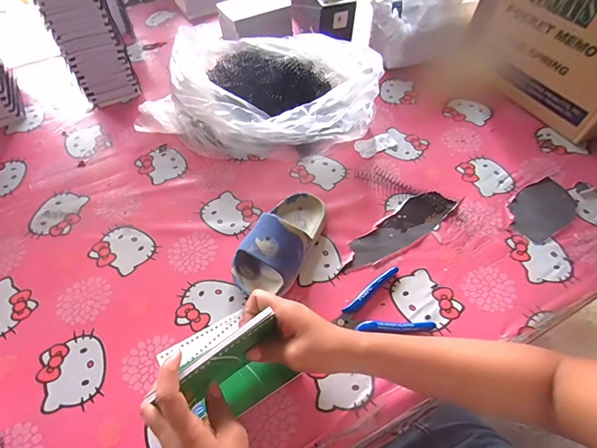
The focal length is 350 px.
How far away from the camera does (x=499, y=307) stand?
444mm

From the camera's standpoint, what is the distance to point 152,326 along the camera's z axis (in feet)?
1.359

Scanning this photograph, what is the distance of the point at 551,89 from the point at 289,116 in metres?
0.464

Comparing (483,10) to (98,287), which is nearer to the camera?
(98,287)

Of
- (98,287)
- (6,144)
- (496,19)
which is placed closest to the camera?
(98,287)

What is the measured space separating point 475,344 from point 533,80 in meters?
0.540

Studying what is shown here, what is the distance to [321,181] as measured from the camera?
0.570m

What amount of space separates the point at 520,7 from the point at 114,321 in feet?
2.639

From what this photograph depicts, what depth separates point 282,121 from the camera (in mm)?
569

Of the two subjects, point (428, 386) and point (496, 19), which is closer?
point (428, 386)

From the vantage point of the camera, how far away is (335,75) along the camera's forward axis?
0.685 metres

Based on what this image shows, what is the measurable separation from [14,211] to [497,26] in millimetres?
868

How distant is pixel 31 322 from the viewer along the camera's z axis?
16.20 inches

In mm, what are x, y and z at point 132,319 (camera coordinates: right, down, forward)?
(-207, 120, 418)

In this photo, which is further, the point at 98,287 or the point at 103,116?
the point at 103,116

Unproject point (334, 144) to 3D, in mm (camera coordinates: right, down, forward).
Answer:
(59, -132, 600)

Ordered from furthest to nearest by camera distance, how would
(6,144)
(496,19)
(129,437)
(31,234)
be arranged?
(496,19) → (6,144) → (31,234) → (129,437)

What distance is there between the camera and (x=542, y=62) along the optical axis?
2.080 ft

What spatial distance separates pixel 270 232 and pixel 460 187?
320mm

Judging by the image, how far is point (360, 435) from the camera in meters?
0.349

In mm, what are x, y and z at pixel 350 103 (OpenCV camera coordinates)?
(77, -181, 549)

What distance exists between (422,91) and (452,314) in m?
0.460

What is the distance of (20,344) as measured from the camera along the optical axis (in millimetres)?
393
